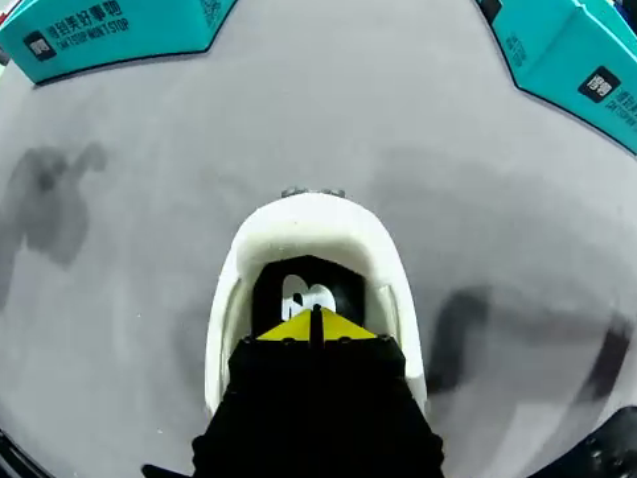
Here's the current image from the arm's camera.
the spot at pixel <512, 366> depth (from camera):
17.7 centimeters.
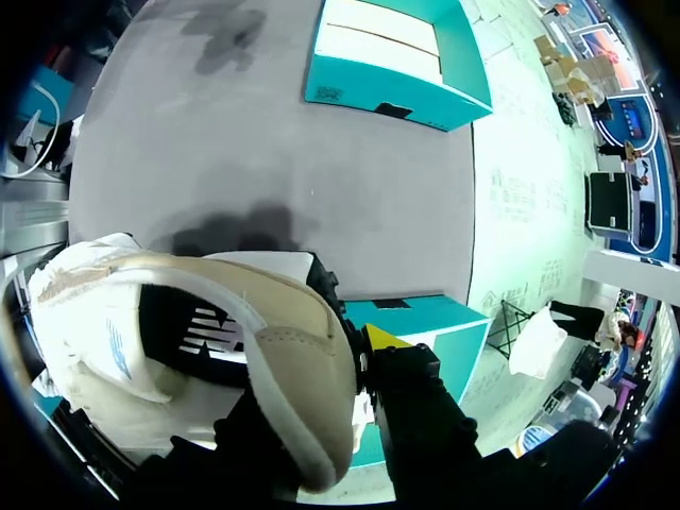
the spot at pixel <383, 56> depth (from camera):
34.3 centimeters.
